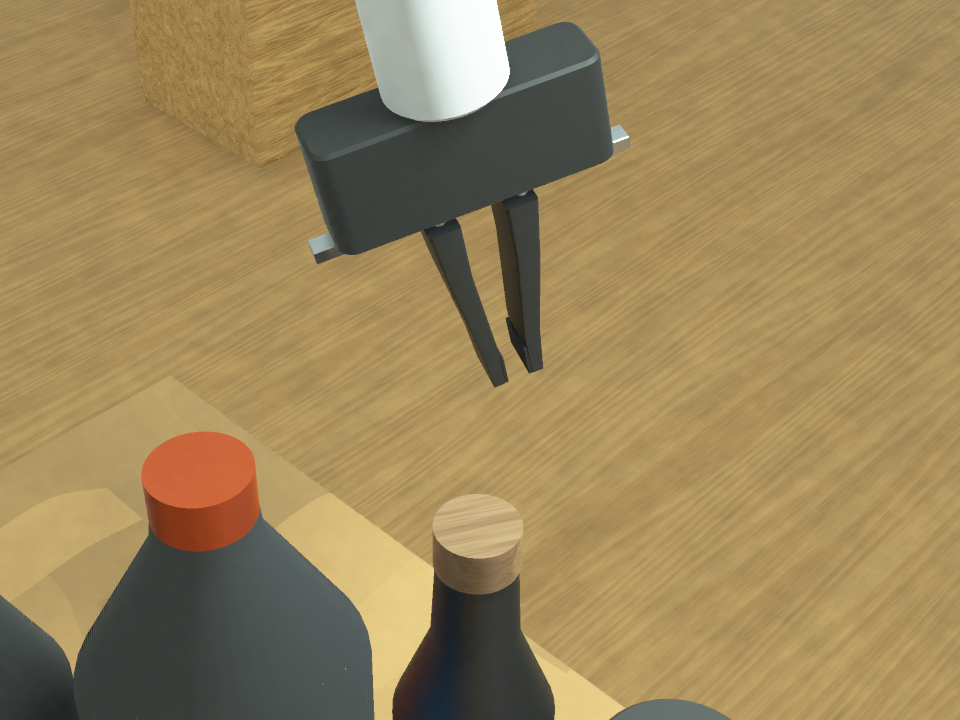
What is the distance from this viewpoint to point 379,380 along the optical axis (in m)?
2.148

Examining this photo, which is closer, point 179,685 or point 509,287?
point 179,685

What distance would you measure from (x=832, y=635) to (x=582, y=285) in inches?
29.00

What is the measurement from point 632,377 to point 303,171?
0.738m

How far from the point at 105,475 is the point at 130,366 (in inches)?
52.69

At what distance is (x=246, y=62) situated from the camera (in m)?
2.455

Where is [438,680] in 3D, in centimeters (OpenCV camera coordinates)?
(-1.4, 11.2, 53.3)

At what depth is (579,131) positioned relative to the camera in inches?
22.71

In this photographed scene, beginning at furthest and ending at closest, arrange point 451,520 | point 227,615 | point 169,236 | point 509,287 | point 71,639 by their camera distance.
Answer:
point 169,236 → point 71,639 → point 509,287 → point 451,520 → point 227,615

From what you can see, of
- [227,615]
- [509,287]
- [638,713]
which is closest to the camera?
[227,615]

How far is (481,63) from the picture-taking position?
53.5 centimetres

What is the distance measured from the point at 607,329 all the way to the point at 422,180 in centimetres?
169.5

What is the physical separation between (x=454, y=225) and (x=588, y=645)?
4.121ft

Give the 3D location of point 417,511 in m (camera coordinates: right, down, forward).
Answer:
(-0.079, 0.192, 1.946)

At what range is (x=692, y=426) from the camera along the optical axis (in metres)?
2.083

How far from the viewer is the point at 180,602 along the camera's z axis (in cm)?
41.3

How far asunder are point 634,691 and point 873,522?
42.6cm

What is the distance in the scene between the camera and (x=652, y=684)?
173.7 cm

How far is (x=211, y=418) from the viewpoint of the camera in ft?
2.934

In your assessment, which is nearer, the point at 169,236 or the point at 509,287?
the point at 509,287

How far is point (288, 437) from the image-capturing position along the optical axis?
6.730ft

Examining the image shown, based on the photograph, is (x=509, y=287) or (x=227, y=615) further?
(x=509, y=287)

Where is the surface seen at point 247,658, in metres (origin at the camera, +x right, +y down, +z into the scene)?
(-0.063, 0.081, 0.418)
